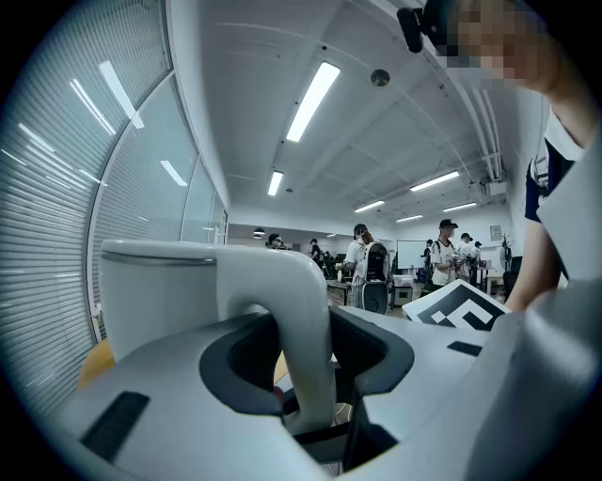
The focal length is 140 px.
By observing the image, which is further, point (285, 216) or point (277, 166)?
point (285, 216)

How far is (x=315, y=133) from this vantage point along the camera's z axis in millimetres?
2560

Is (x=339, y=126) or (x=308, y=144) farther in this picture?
(x=308, y=144)

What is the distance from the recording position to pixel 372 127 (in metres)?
2.190

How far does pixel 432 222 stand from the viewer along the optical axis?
453.7 centimetres

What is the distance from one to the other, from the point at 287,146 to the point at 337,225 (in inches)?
128.33

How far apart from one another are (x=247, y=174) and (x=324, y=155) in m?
2.199

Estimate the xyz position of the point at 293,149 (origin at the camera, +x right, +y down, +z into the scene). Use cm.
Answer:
(-20.0, -216.9, 305.0)

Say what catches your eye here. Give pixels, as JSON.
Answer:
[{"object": "handle", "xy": [306, 358]}]

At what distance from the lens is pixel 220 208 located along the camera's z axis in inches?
118.36

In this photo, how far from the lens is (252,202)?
14.618ft

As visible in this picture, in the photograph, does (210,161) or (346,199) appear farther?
(346,199)

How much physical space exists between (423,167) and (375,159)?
146.0 cm

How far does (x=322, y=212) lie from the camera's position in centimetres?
511.1

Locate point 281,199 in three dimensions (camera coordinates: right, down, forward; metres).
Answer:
(-0.707, -1.402, 4.735)

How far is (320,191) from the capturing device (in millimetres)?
4872

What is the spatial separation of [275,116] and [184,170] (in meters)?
1.869

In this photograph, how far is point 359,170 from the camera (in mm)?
3610
